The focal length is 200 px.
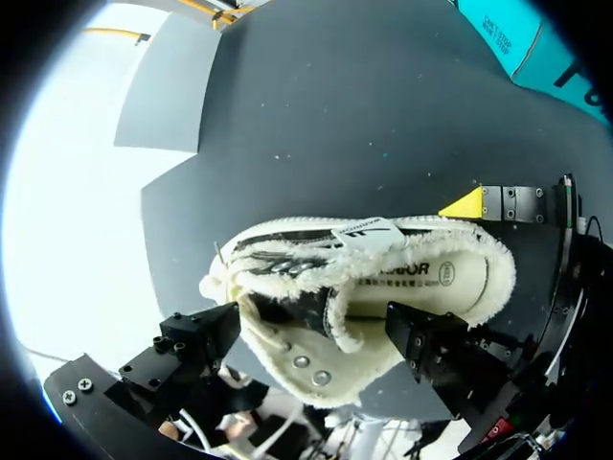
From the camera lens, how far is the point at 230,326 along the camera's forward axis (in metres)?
0.092

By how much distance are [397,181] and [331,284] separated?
11.0cm

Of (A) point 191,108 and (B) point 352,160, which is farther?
(A) point 191,108

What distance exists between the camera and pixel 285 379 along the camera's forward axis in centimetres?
9.9

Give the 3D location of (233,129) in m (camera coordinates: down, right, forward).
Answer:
(-0.134, -0.100, 0.217)

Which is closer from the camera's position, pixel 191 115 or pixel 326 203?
pixel 326 203

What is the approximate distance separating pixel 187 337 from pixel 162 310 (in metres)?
0.586

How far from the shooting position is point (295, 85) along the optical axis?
172 mm

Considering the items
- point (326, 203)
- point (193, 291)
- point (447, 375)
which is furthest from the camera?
point (193, 291)

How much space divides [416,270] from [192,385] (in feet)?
0.471

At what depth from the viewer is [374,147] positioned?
149 mm

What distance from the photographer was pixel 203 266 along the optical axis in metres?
0.277

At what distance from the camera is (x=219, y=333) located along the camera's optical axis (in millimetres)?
79

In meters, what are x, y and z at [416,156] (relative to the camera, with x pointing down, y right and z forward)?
(-0.062, 0.081, 0.136)

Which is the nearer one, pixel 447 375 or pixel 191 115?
pixel 447 375

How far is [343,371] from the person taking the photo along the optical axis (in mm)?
100

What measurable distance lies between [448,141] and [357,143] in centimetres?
7.8

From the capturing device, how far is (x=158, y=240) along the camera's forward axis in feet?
1.197

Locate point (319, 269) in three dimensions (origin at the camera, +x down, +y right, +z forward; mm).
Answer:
(13, 3, 76)

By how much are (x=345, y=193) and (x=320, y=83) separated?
0.384ft

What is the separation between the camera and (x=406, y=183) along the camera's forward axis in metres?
0.143

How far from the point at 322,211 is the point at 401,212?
0.068 metres

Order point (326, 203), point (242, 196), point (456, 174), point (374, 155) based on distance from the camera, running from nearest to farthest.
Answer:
point (456, 174), point (374, 155), point (326, 203), point (242, 196)
